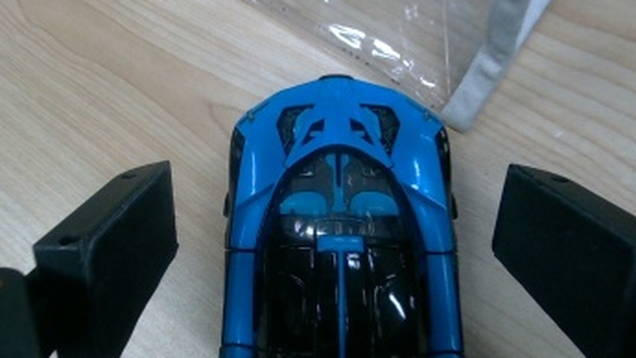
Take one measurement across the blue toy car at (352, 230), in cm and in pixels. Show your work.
True size ≈ 6.3 cm
Opposite edges: (227, 230), (452, 230)
Size in the image = 452 - 227 = 225 px
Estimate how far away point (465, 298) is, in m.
0.126
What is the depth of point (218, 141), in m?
0.152
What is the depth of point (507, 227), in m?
0.092
